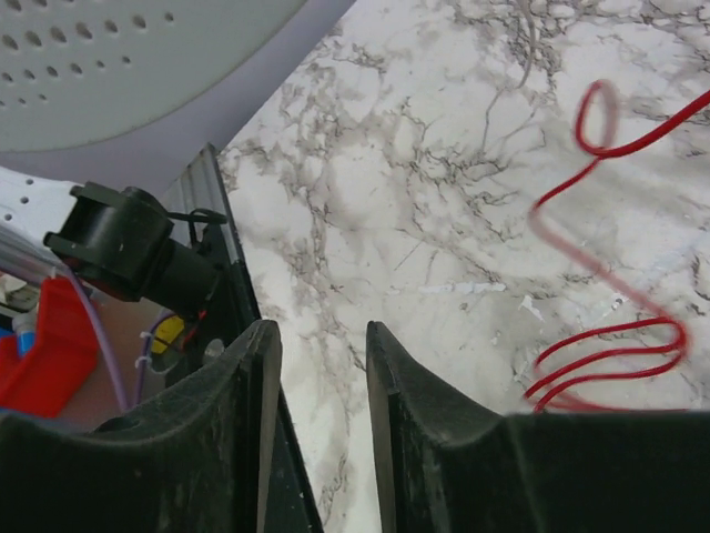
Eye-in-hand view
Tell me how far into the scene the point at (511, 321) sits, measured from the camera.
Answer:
26.9 centimeters
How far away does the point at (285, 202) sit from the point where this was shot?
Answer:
48.4 centimeters
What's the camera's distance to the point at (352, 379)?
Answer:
32.3 centimeters
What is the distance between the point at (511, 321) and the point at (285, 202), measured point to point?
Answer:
28.3 centimeters
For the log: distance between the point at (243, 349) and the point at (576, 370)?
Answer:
18.3 centimeters
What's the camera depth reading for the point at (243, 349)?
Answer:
11.5 centimeters
